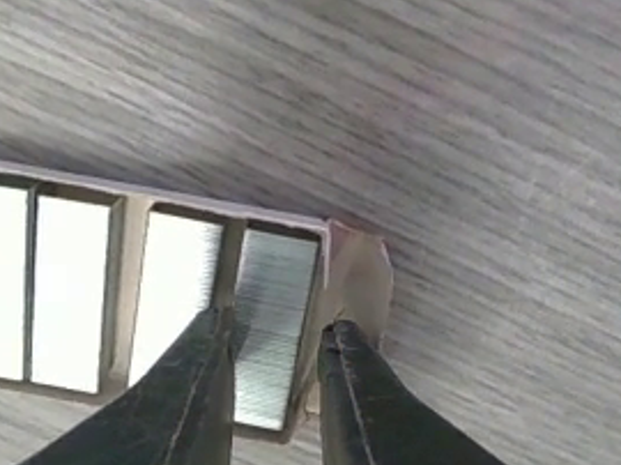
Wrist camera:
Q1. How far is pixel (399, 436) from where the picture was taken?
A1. Looks like 9 cm.

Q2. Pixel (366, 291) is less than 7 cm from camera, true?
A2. No

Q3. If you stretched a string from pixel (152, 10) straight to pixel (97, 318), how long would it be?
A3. approx 5 cm

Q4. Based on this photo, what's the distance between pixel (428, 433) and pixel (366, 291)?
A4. About 6 cm, straight-line.

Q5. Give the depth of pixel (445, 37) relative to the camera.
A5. It's 14 cm away.

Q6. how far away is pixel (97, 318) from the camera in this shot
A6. Depth: 15 cm.

